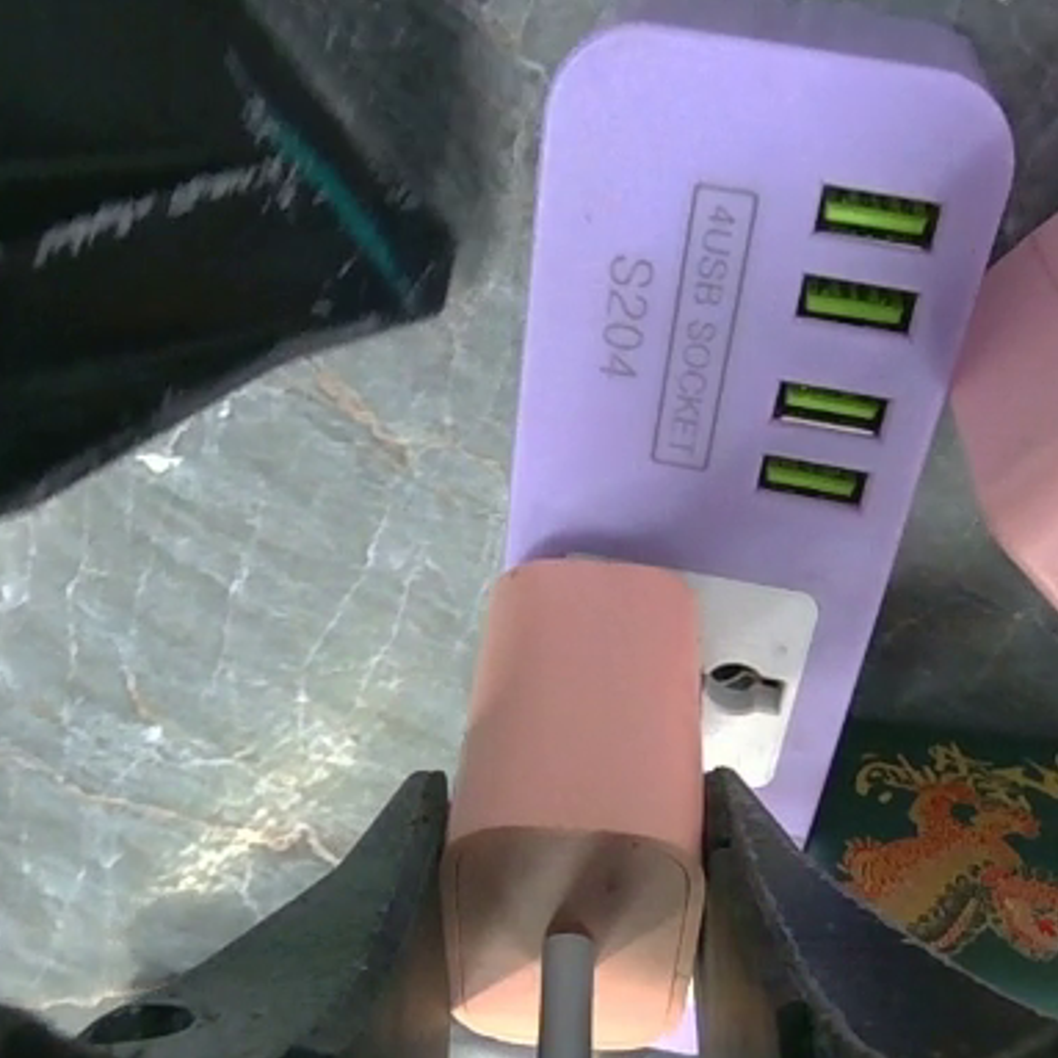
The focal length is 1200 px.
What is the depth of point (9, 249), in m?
0.101
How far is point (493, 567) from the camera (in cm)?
19.2
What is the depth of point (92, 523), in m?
0.199
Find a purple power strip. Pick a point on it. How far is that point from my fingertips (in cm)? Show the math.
Where the fingertips would meet: at (580, 793), depth ≈ 15.0 cm
Purple power strip: at (733, 103), depth ≈ 11.9 cm
Ahead = object depth - fingertip depth = 11.9 - 15.0 = -3.1 cm
Right of the fingertips ≈ 1.6 cm
Down from the fingertips ≈ -7.2 cm
Total distance = √(ahead² + right² + down²) = √((-3.1)² + 1.6² + (-7.2)²) = 8.0 cm
